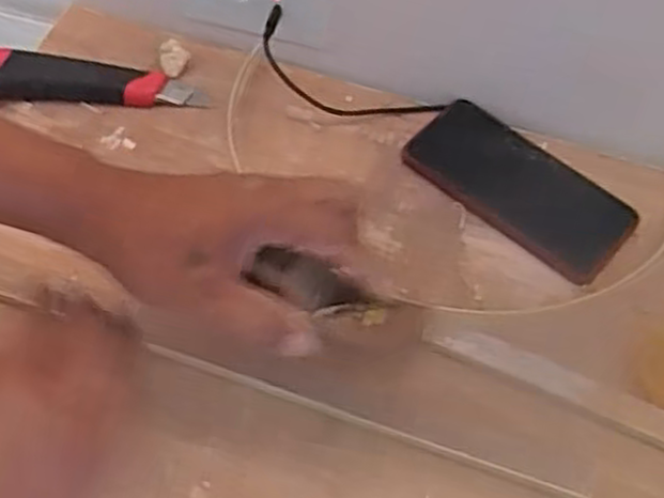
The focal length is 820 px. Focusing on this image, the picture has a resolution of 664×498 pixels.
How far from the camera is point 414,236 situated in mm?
545

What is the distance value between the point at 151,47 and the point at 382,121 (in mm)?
186

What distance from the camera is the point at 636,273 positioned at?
0.524 m

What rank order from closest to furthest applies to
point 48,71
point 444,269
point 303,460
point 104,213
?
point 104,213, point 303,460, point 444,269, point 48,71

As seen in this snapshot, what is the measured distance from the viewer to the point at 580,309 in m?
0.499

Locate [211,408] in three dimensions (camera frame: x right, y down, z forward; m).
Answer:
(-0.069, 0.091, 0.470)

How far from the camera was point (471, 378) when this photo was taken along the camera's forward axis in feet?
1.581

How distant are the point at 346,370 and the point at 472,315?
0.083 metres

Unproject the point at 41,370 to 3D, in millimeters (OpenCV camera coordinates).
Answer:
(-134, 56, 381)

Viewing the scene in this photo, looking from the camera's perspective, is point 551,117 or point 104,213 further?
point 551,117

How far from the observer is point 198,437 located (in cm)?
46.3

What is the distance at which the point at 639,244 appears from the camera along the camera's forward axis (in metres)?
0.542

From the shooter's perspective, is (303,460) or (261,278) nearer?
(261,278)

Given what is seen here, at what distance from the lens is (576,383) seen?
1.573 feet

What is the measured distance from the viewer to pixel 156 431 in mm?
461

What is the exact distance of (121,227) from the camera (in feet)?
1.248

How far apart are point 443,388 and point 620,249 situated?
0.523 feet

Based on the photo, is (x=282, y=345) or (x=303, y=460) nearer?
(x=282, y=345)

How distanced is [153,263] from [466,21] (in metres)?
0.282

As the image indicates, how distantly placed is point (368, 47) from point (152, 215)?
26.6 centimetres

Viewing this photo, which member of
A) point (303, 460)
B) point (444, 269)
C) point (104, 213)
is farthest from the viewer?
point (444, 269)

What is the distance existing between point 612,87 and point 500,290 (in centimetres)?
15.7

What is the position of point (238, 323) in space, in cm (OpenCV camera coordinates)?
(-4.5, 3.6, 39.8)
